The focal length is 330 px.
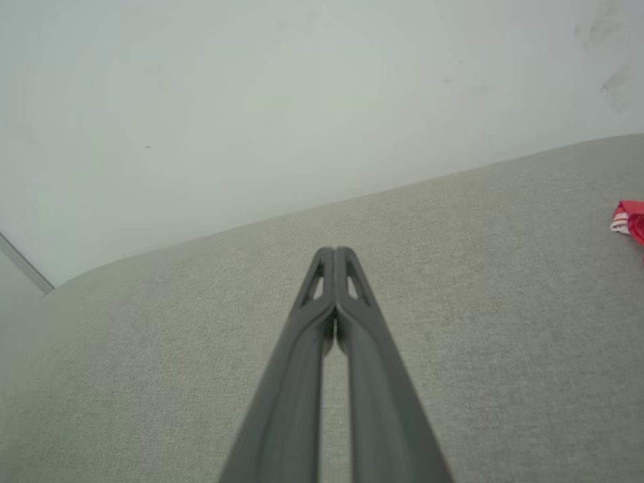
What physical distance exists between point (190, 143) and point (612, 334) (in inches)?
27.56

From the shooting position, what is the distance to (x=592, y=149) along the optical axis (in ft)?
1.27

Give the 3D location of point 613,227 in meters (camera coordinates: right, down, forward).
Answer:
(0.248, -0.012, 0.264)

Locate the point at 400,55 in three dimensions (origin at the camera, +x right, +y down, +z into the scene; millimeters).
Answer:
(127, -304, 523)

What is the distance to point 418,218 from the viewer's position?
14.75 inches

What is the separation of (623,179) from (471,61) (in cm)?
30.8

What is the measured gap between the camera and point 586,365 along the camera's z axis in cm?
19.0

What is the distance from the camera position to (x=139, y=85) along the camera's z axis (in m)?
0.62

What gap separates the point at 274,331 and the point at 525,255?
23.1cm

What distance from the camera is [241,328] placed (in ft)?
1.06

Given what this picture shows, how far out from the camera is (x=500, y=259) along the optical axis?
0.28 metres

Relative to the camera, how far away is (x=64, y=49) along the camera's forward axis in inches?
23.88

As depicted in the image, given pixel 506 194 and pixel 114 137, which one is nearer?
pixel 506 194

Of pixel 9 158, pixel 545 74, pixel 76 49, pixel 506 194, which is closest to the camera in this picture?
pixel 506 194

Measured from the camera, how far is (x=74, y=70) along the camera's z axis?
0.62 metres

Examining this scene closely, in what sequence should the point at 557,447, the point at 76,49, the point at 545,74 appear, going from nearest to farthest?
the point at 557,447, the point at 545,74, the point at 76,49

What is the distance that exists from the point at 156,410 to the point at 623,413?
32.8 centimetres

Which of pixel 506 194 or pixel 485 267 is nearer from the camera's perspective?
pixel 485 267

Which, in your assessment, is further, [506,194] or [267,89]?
[267,89]

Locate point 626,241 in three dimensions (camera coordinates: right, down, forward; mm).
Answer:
(244, 0, 248)

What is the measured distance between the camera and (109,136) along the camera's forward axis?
689mm

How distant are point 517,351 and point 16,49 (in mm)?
947

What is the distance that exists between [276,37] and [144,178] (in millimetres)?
421
